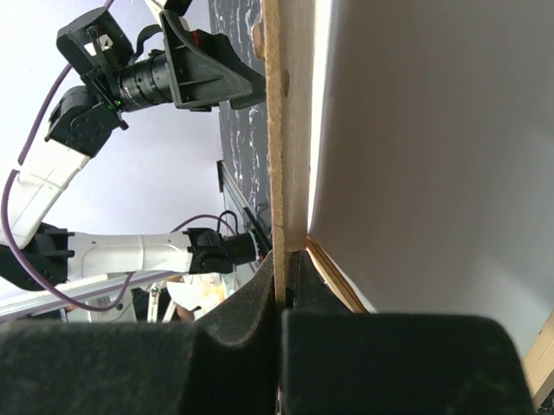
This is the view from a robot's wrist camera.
Query: What's the distance from my viewpoint to pixel [381, 59]? Roughly is fine.
Result: 11 inches
Query: Now find how far pixel [434, 76] is from pixel [352, 79]. Roughly is fine.
Result: 4 inches
Query: Depth ordering question: pixel [106, 265] in front of pixel [186, 194] relative to the camera? Return a boolean.
Result: true
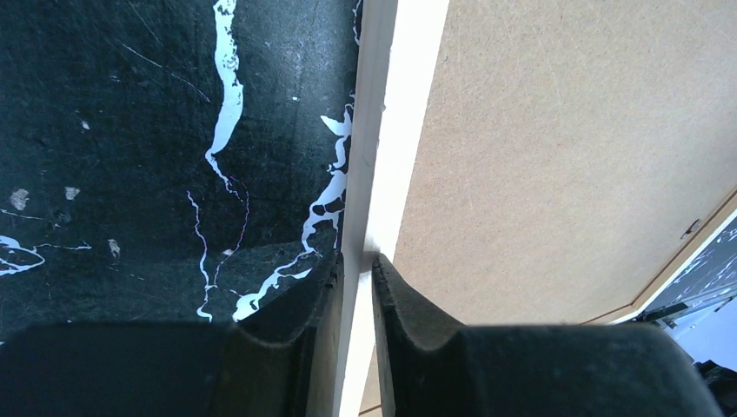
Query: What's the distance from my viewpoint to pixel [430, 165]? Roughly is fine.
Result: 6 inches
Query: Now find how far pixel [89, 133] is from pixel [350, 188]. Roughly is fine.
Result: 3 inches
Query: Depth ordering question: pixel [278, 38] in front of pixel [350, 188] relative to the camera? Return a boolean.
Result: true
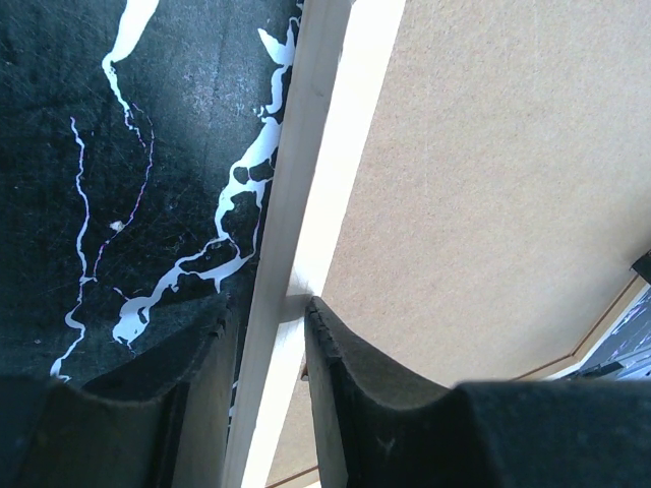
Query: What's the distance from my viewpoint to pixel [286, 428]? Roughly is fine.
Result: 9 inches
Query: Now find how far pixel [590, 47] is from pixel [43, 73]. Roughly is fine.
Result: 7 inches
Query: Depth ordering question: pixel [103, 145] in front of pixel [583, 309] relative to the camera? Return a boolean.
Result: true
